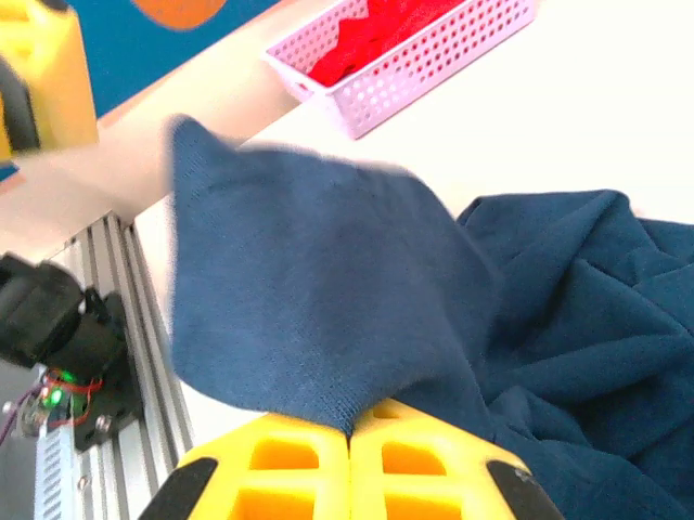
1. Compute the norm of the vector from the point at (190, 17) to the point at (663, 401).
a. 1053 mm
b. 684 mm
b
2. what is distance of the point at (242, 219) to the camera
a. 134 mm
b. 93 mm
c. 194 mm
b
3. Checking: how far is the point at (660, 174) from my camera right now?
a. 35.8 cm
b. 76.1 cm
a
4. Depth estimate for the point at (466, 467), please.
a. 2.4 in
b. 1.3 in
a
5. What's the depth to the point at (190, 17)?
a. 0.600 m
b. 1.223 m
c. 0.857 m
a
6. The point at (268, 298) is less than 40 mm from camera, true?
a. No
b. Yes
a
